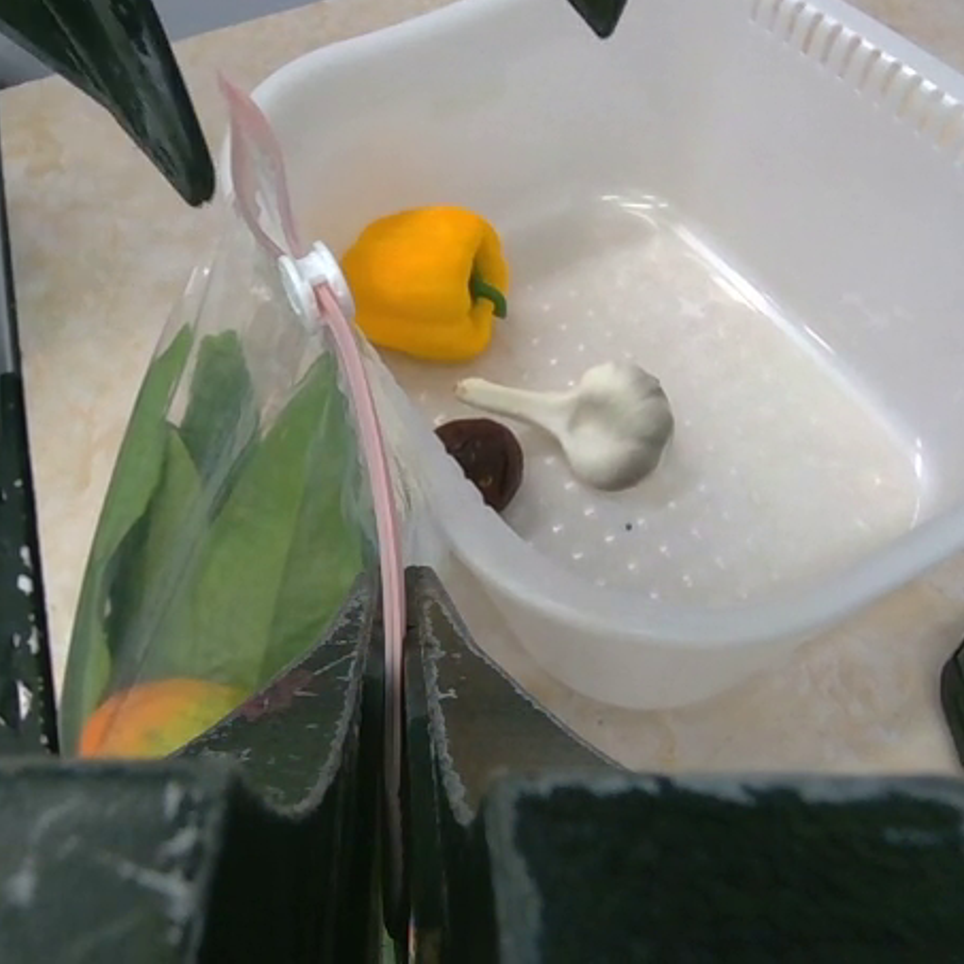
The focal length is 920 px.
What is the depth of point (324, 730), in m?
0.083
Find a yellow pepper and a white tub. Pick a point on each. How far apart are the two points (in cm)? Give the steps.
Yellow pepper: at (426, 271), depth ~ 45.8 cm
White tub: at (796, 224), depth ~ 47.5 cm
Difference across the image ~ 19.4 cm
Depth difference = 47.5 - 45.8 = 1.7 cm
Distance = sqrt(difference across the image**2 + depth difference**2) = sqrt(19.4**2 + 1.7**2) = 19.5 cm
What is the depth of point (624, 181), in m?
0.552
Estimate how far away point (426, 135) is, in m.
0.491
